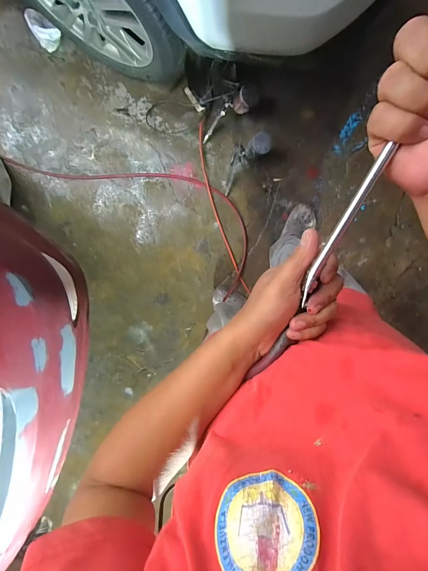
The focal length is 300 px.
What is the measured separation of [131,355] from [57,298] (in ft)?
2.195

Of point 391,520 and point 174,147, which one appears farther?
point 174,147

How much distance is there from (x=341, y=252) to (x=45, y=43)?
1600 millimetres

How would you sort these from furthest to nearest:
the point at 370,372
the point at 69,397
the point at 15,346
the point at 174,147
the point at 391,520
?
the point at 174,147 > the point at 69,397 > the point at 15,346 > the point at 370,372 > the point at 391,520

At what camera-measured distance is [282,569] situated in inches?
6.05

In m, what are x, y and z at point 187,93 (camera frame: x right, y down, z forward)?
(-0.112, -0.818, 1.315)

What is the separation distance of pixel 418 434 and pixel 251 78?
4.576 feet

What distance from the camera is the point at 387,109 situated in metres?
0.216

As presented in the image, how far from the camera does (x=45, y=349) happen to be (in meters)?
0.856

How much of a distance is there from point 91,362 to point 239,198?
1103mm

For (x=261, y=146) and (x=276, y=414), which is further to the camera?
(x=261, y=146)

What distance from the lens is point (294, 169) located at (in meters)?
1.334

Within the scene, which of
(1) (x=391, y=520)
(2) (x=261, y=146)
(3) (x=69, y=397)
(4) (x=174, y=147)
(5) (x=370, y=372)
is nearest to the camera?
(1) (x=391, y=520)

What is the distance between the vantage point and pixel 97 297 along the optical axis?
148.4 centimetres

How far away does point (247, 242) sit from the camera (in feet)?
4.463

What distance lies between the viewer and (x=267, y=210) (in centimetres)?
137.0

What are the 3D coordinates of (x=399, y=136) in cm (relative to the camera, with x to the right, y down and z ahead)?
(13.6, -10.9, 22.0)

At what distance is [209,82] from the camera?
1330 mm

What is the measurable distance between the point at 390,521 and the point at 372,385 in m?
0.106

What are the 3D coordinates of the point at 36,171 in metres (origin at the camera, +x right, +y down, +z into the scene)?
(-0.836, -0.532, 1.435)

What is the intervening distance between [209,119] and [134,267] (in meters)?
0.753

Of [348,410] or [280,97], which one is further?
[280,97]

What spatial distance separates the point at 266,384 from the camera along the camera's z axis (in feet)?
0.952
